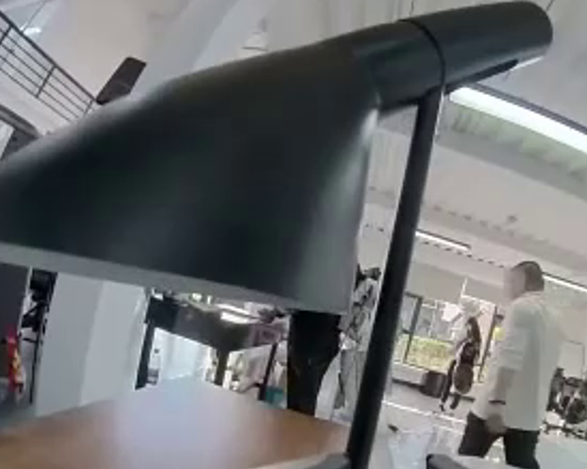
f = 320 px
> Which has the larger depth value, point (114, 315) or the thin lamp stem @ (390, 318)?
Point (114, 315) is the farther one.
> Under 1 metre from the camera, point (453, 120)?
No
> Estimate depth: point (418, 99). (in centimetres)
14.8 centimetres.
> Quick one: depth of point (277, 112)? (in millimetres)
Estimated at 107 millimetres.
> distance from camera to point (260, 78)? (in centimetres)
Point (260, 78) sits about 11.1 centimetres away.
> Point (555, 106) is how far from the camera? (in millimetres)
That's 1893 millimetres.
